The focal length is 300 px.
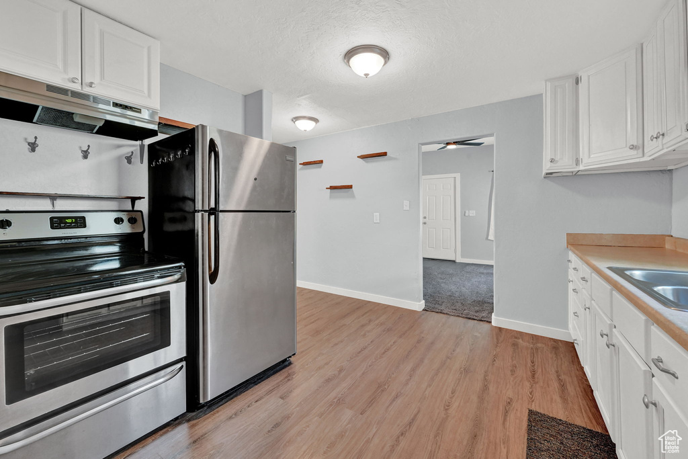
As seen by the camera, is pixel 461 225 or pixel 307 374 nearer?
pixel 307 374

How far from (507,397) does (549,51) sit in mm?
2454

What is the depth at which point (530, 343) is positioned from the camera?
2764 mm

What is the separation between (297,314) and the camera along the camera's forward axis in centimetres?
359

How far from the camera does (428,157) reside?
712cm

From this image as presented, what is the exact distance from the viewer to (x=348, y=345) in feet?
8.93

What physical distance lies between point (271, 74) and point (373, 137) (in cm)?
183

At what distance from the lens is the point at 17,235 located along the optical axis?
1576mm

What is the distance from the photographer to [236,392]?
202 cm

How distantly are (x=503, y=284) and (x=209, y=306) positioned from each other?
9.33 feet

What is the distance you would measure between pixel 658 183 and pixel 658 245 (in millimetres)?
521

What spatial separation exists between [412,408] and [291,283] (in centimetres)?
122

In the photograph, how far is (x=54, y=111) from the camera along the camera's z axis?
1.62 meters

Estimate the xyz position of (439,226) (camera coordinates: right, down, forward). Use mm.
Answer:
(2305, -81, 7102)

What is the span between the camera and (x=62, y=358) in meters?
1.31

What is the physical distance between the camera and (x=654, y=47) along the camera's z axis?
1786mm

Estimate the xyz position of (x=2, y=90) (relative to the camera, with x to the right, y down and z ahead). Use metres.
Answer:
(-1.63, -0.66, 1.41)

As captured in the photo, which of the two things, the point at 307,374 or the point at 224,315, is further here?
the point at 307,374

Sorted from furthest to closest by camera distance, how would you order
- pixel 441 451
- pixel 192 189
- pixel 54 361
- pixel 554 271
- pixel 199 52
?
pixel 554 271 → pixel 199 52 → pixel 192 189 → pixel 441 451 → pixel 54 361

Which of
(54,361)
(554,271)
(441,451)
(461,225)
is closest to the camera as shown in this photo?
(54,361)

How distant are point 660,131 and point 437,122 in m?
2.06

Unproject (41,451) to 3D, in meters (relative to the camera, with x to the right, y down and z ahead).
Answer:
(-1.26, 0.92, 1.22)

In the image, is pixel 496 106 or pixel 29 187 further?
pixel 496 106
